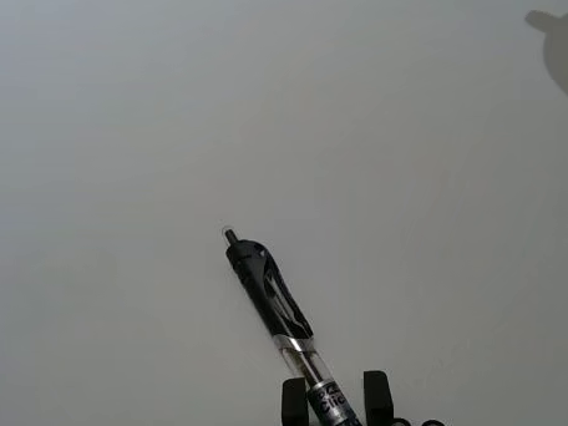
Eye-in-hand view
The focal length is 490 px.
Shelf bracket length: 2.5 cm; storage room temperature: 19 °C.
Which has the larger distance to the camera, pixel 467,258 or the desk @ 104,90?

the desk @ 104,90

Depth reading at pixel 396,160?

~0.212 m

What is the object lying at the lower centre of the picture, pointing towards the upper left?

A black retractable pen.

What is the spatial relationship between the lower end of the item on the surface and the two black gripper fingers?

The lower end of the item appears between the two black gripper fingers.

Is distance camera to the black click pen @ 282,313 smaller than 0.28 m? Write 1 for yes and 0 for no.

1

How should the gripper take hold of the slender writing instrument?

Grip gently across its barrel.

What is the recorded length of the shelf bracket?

The recorded length of the shelf bracket is 2.5 cm.

